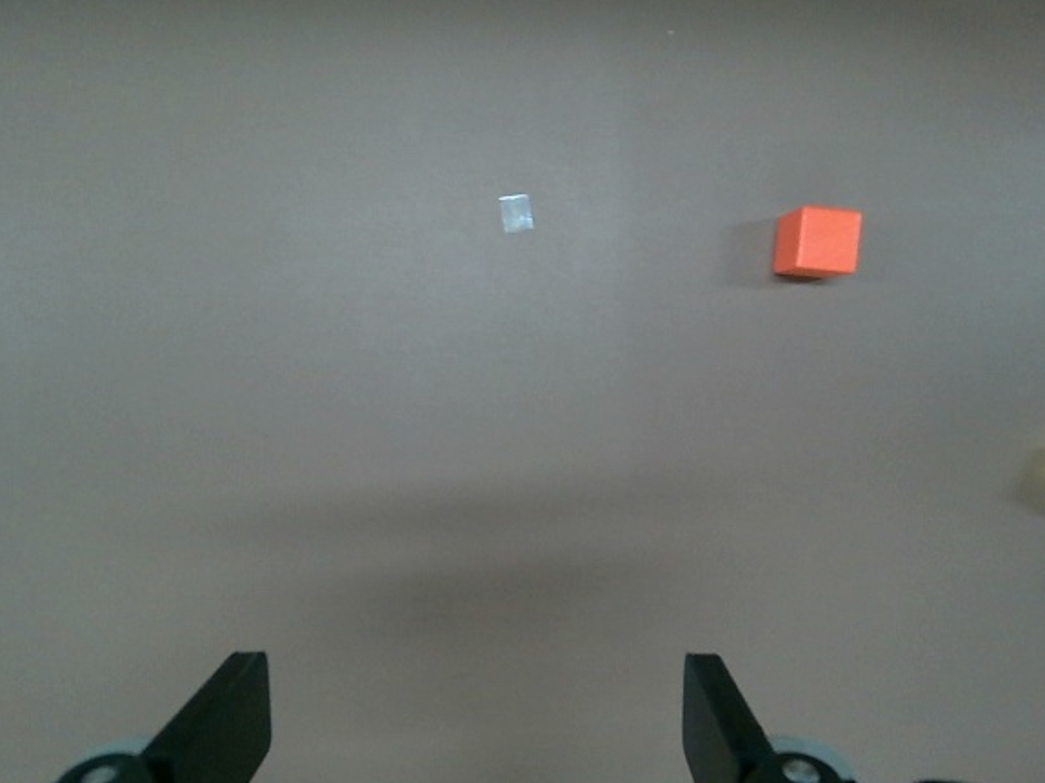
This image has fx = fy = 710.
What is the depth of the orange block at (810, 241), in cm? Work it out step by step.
True size ≈ 6.4 cm
Edge pixels: (776, 238), (859, 246)
Apparent size = √((859 − 776)² + (246 − 238)²) = 83 px
Distance from the camera = focal length × true size ÷ apparent size = 710 × 6.4 ÷ 83 = 54.7 cm
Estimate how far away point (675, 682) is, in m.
0.637
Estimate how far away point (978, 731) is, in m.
0.659
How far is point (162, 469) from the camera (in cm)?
59.3
